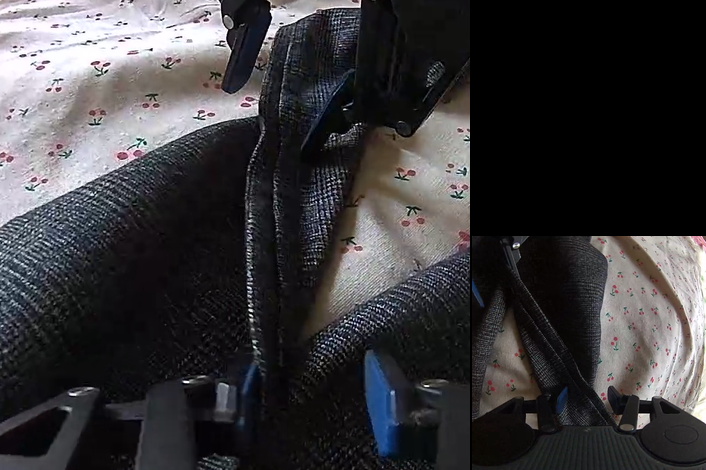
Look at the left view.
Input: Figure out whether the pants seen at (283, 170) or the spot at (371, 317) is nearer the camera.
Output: the spot at (371, 317)
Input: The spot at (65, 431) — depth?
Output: approximately 81 millimetres
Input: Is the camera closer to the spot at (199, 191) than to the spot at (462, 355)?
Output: no
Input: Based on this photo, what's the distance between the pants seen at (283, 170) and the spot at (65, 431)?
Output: approximately 175 millimetres
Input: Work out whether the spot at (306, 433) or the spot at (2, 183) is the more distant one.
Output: the spot at (2, 183)
